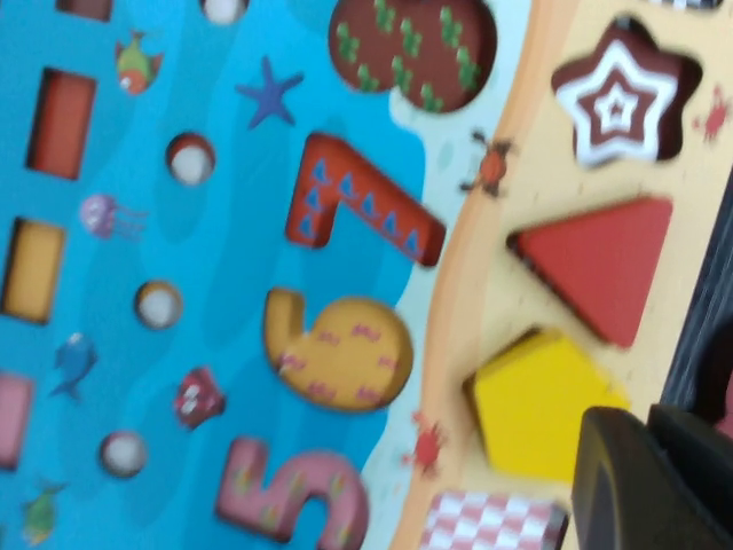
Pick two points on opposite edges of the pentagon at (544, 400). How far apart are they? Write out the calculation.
Real size ≈ 3.6 cm
Opposite edges: (494, 467), (582, 350)
Size in pixels = √((582 − 494)² + (467 − 350)²) = 146 px
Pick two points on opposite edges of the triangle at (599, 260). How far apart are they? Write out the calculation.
Real size ≈ 3.3 cm
Opposite edges: (517, 236), (652, 276)
Size in pixels = √((652 − 517)² + (276 − 236)²) = 141 px
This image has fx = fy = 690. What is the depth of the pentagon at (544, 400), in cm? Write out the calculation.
Depth = focal length × real size / size in pixels = 690 × 3.6 / 146 = 17.0 cm
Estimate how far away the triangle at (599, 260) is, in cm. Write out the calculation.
Depth = focal length × real size / size in pixels = 690 × 3.3 / 141 = 16.1 cm
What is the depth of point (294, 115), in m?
0.172
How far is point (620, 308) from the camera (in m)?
0.167
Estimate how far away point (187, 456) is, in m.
0.179
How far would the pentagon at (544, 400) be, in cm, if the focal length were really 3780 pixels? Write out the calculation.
Depth = focal length × real size / size in pixels = 3780 × 3.6 / 146 = 93.2 cm
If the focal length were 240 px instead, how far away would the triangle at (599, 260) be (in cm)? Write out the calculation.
Depth = focal length × real size / size in pixels = 240 × 3.3 / 141 = 5.6 cm
